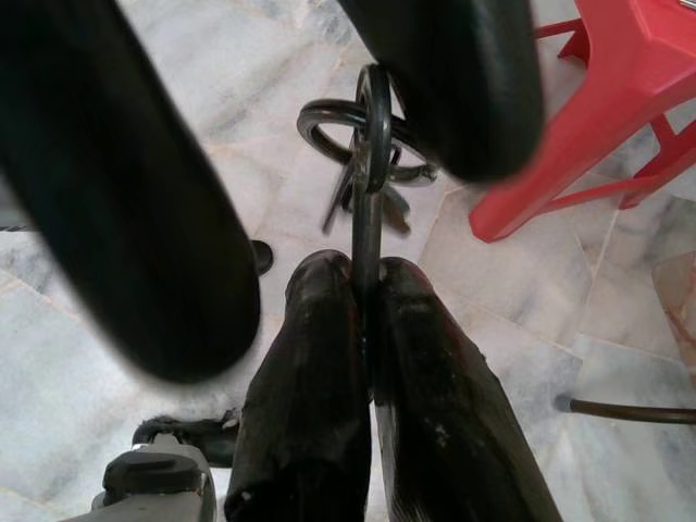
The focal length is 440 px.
**does the point at x=518, y=258 exceed 70in in distance from the camera
Reply YES or NO.**
NO

**Now determine: the point at x=401, y=342 or the point at x=191, y=439, which is farther from the camera? Answer in a sentence.**
Depth comparison of the point at x=401, y=342 and the point at x=191, y=439: the farther is the point at x=191, y=439.

**Estimate the distance from the camera to the point at x=599, y=430. In inches, please. Tell me briefly.**
The point at x=599, y=430 lies at roughly 30in from the camera.

**If I'm looking through this camera, how far away is the point at x=281, y=209 in inches? Tell me briefly.**
The camera is separated from the point at x=281, y=209 by 33in.

**What distance separates the point at x=555, y=247 from the point at x=599, y=430 in inches? Answer in a sentence.**
From the point at x=555, y=247 to the point at x=599, y=430 it is 13in.

**Work out how far the point at x=604, y=483 is from the camera's viewpoint. In inches, please. Answer in a sentence.**
The range from the camera to the point at x=604, y=483 is 29in.

